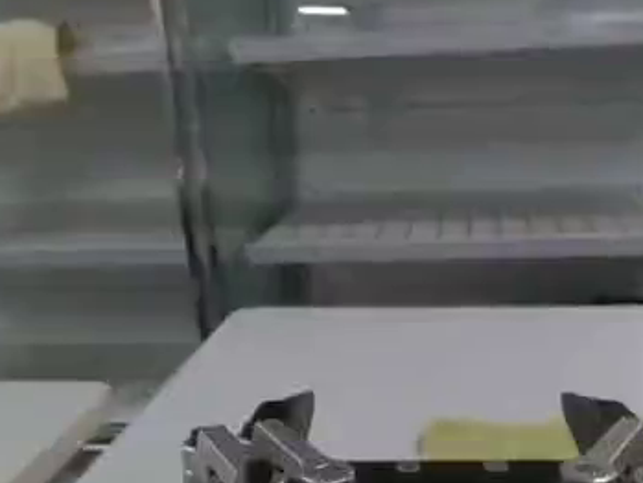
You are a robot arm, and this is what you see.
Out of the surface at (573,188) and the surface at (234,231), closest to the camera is the surface at (234,231).
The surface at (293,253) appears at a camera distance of 116 cm.
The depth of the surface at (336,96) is 142 cm.
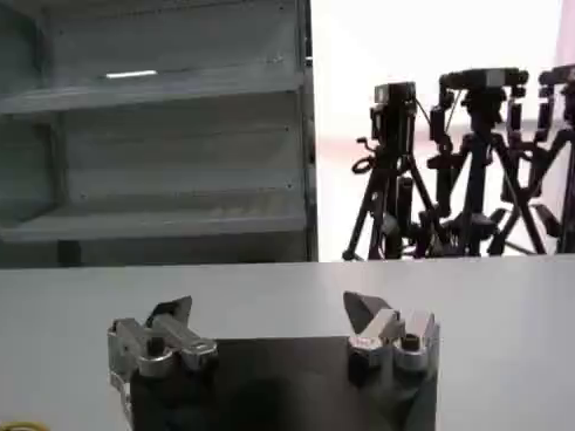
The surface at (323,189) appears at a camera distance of 141 cm.
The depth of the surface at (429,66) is 148 cm.
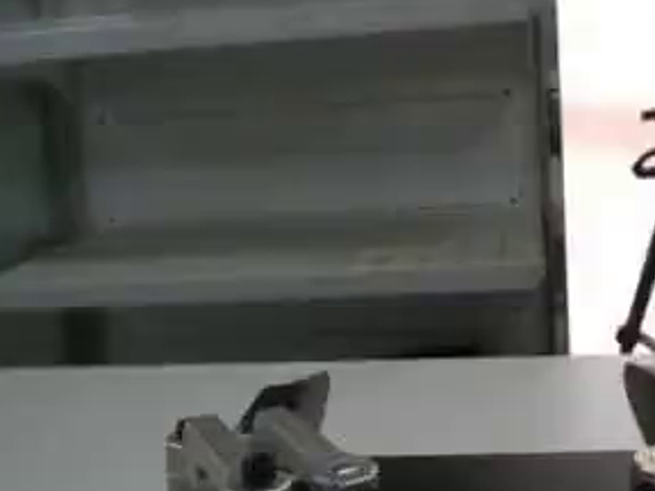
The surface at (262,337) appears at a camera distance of 150 cm.
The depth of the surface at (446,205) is 139 cm.
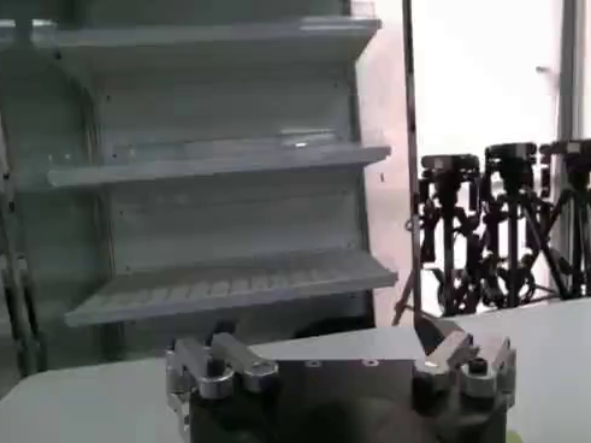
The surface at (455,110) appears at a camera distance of 171 cm.
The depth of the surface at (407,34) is 98 cm.
